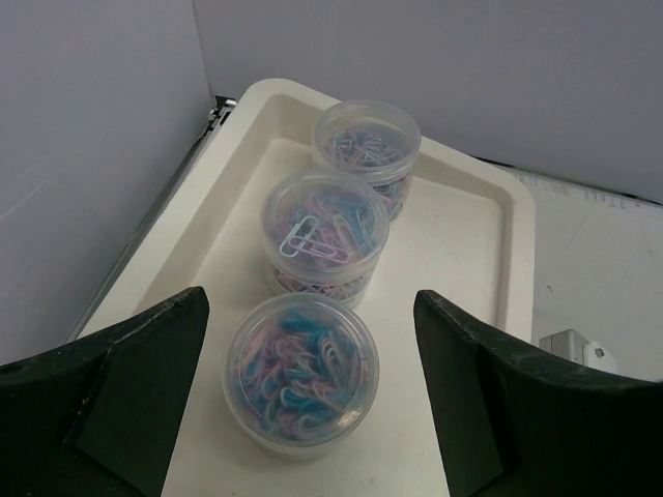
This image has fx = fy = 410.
Which has the lower depth value, pixel (581,143) or pixel (421,231)?
Answer: pixel (421,231)
Give a pixel on the tray, and its distance along the optical axis in mm.
Answer: (487,238), 250 millimeters
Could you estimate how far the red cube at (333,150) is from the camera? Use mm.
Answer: not in frame
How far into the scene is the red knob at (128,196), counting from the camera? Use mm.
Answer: not in this picture
does pixel (337,45) exceed 200 millimeters in distance from the camera
Yes or no?
Answer: yes
